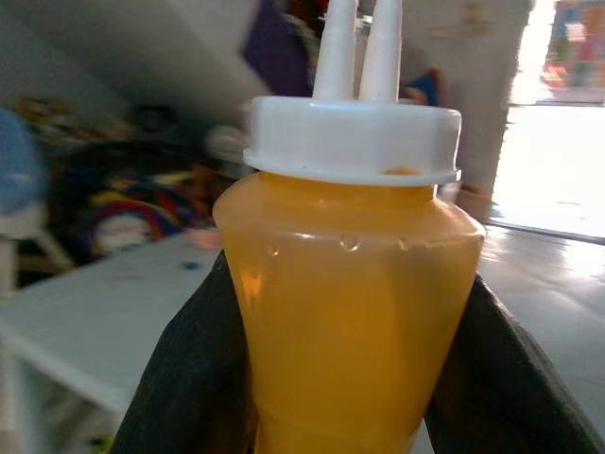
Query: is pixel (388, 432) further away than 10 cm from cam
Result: nope
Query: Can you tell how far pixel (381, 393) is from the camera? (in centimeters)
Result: 6.0 cm
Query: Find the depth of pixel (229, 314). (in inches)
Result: 2.4 in
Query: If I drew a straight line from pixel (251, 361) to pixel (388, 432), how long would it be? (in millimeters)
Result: 26 mm
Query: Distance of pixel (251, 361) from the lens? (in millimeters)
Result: 62 mm
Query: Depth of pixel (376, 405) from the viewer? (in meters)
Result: 0.061 m
